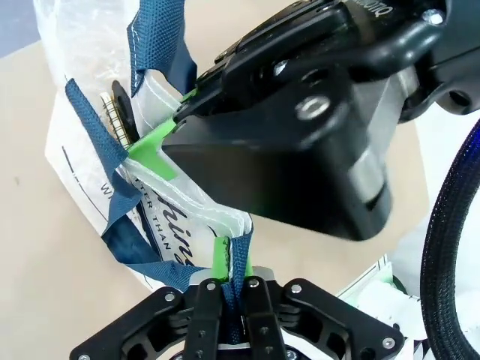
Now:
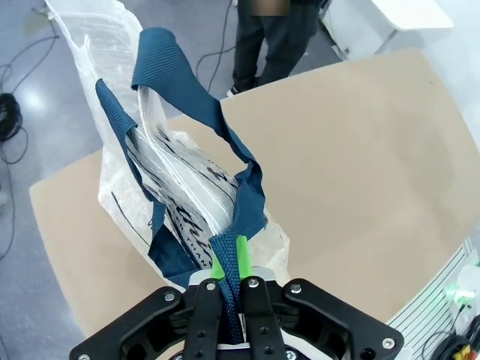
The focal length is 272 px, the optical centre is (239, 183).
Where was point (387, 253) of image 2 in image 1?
hidden
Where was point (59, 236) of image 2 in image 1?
out of view
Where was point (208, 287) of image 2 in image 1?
on the gripper
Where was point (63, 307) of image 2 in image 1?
out of view
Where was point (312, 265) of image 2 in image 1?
[121, 288]
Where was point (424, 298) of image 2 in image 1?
hidden
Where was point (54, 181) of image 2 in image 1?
out of view
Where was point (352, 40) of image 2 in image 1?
out of view
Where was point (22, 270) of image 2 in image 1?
out of view
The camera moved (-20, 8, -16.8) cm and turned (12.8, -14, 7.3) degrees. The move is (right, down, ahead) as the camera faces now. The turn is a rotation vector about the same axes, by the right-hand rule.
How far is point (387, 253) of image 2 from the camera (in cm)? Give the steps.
In image 1: hidden, so can't triangulate
Estimated depth ≈ 51.9 cm
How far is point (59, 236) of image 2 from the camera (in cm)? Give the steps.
In image 1: out of view, so can't triangulate
Estimated depth ≈ 43.5 cm
